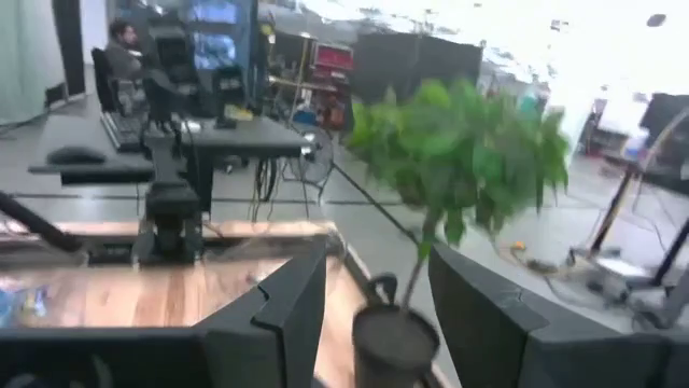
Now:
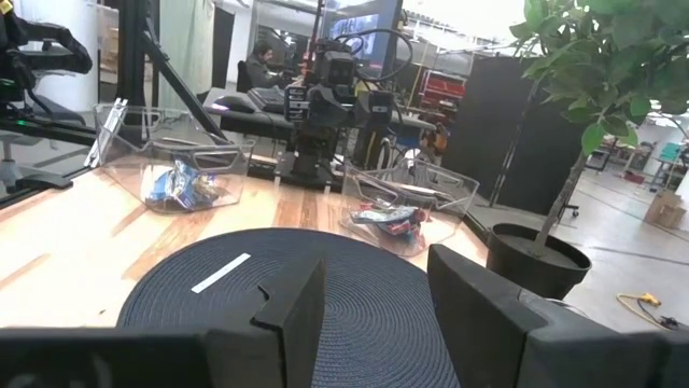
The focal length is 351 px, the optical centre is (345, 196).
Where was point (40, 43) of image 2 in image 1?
out of view
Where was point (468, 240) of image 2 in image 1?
[348, 292]
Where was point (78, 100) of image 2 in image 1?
out of view
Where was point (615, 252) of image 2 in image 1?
hidden
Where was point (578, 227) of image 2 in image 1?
hidden
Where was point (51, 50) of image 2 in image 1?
out of view
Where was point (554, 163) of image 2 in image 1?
hidden
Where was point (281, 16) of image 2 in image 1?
out of view
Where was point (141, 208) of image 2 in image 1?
out of view
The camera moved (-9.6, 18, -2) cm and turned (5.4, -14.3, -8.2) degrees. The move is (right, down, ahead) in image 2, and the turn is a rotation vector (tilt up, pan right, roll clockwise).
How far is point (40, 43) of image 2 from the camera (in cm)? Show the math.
Same point in image 1: out of view, so can't triangulate
Depth ≈ 84.1 cm
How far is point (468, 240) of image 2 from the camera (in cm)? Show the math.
Same point in image 1: (348, 292)
Lens distortion: small
Corrected for the turn = (348, 292) rotated by (-5.4, 14.3, 8.2) degrees = (422, 338)
Parallax in y = 338 - 240 = 98 px
Pixels from centre = 338 - 196 = 142 px
Depth = (focal length * move down - pixels from centre * move ahead) / parallax = (351 * 18 - 142 * (-2)) / 98 = (6318 - (-284)) / 98 = 6602 / 98 = 67.4 cm
